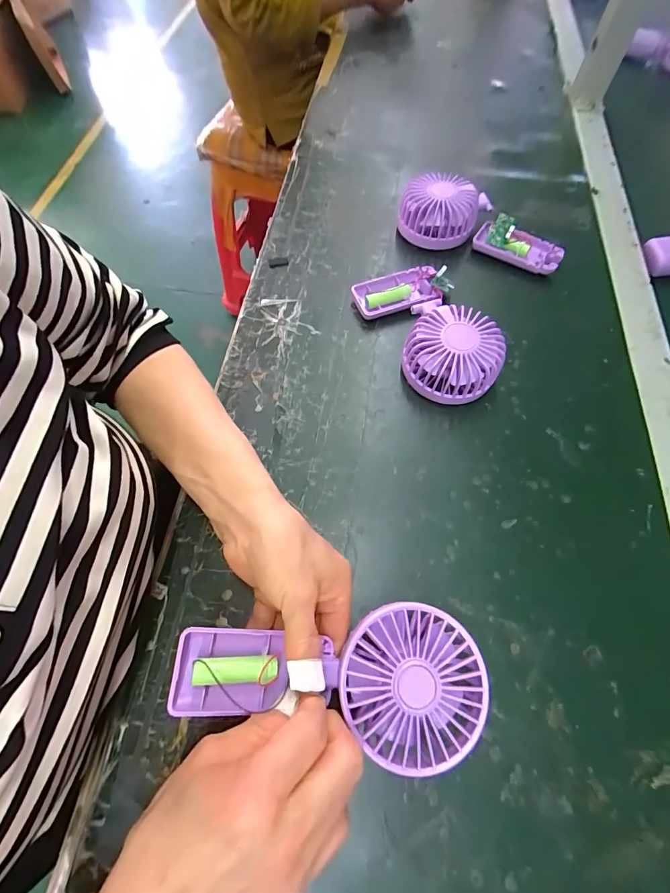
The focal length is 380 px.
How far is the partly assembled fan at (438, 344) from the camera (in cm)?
36.9
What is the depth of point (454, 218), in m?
0.401
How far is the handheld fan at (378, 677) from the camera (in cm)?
22.6
